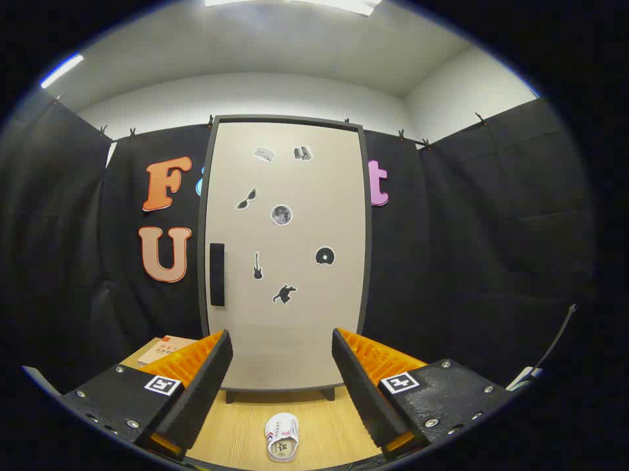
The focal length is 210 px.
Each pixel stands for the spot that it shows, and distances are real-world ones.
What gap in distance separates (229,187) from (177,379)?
0.427 meters

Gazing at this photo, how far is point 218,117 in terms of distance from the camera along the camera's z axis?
42.7cm

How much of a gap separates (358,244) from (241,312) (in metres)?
0.308

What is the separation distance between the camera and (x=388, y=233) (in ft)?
3.715

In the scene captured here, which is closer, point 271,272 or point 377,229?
point 271,272

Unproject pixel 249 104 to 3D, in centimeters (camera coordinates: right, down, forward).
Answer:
(-40.0, -105.5, 117.5)

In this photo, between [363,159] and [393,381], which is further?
[363,159]

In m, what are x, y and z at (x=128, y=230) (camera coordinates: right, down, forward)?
(-0.957, -0.043, 0.807)

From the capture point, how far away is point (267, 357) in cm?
42.1

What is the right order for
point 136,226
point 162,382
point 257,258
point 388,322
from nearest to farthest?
point 162,382
point 257,258
point 136,226
point 388,322

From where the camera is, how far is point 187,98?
1.025 m

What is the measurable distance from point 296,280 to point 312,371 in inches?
11.48

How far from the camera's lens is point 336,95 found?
1.393m

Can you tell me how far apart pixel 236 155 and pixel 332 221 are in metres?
0.273

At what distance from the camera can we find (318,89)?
1.357m

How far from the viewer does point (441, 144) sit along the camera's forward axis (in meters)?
1.090

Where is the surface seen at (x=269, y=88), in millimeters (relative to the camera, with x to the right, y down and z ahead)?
(-280, -1290, 1237)

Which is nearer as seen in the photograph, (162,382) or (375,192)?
(162,382)

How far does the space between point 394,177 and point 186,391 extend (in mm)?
1339

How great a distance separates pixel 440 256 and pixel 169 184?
5.083 feet

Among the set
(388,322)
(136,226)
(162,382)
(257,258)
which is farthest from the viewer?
(388,322)

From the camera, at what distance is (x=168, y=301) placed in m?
0.828

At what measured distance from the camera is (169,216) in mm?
858
